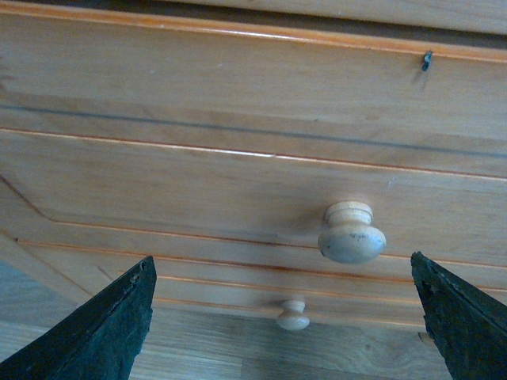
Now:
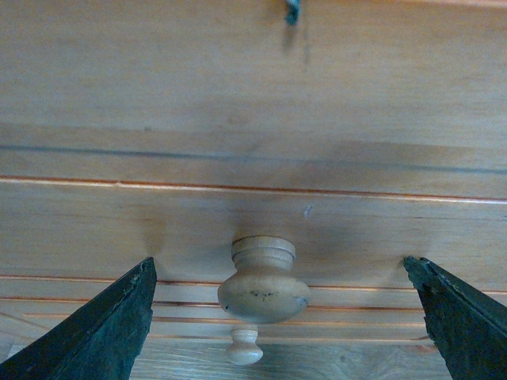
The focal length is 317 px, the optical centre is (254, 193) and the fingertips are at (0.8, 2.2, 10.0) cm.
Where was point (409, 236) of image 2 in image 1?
[458, 206]
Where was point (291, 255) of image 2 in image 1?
[370, 216]
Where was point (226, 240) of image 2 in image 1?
[325, 203]
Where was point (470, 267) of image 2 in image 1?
[501, 239]
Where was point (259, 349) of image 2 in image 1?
[306, 317]
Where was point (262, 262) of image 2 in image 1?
[352, 218]
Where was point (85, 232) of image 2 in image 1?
[228, 191]
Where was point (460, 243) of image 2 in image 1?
[495, 215]
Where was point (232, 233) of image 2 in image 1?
[332, 198]
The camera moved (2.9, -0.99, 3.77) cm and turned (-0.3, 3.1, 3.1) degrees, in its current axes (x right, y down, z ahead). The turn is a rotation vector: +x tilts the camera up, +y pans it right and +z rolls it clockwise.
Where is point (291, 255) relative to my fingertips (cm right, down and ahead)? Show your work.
In image 1: (370, 216)
Lens distortion: small
With the camera's turn undone = (370, 216) rotated by (0.3, -3.1, -3.1) degrees = (352, 208)
Shift in x = 352 - 291 = 61 px
Pixels from centre = 352 - 254 = 98 px
Depth = (focal length * move right - pixels from centre * move ahead) / shift = (317 * 2.9 - 98 * 3.77) / 61 = (919.3 - 369.46) / 61 = 549.84 / 61 = 9.0 cm
Right of the camera = (x - centre x) * depth / focal length = (291 - 254) * 9.0 / 317 = 1.1 cm
Down from the camera = (y - centre y) * depth / focal length = (255 - 193) * 9.0 / 317 = 1.8 cm
From the fingertips = (right, down, depth) - fingertips = (1.1, 1.8, 9.0) - (0.8, 2.2, 10.0) = (0.3, -0.4, -1.0) cm
Between the fingers? yes
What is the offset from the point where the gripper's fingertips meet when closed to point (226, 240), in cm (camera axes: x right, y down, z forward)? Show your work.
In image 1: (325, 203)
Lens distortion: small
With the camera's turn undone = (325, 203) rotated by (0.3, -3.1, -3.1) degrees = (308, 198)
Shift in x = 308 - 226 = 82 px
Pixels from centre = 308 - 254 = 54 px
Depth = (focal length * move right - pixels from centre * move ahead) / shift = (317 * 2.9 - 54 * 3.77) / 82 = (919.3 - 203.58) / 82 = 715.72 / 82 = 8.7 cm
Right of the camera = (x - centre x) * depth / focal length = (226 - 254) * 8.7 / 317 = -0.8 cm
Down from the camera = (y - centre y) * depth / focal length = (240 - 193) * 8.7 / 317 = 1.3 cm
From the fingertips = (right, down, depth) - fingertips = (-0.8, 1.3, 8.7) - (0.8, 2.2, 10.0) = (-1.6, -0.9, -1.3) cm
Between the fingers? maybe
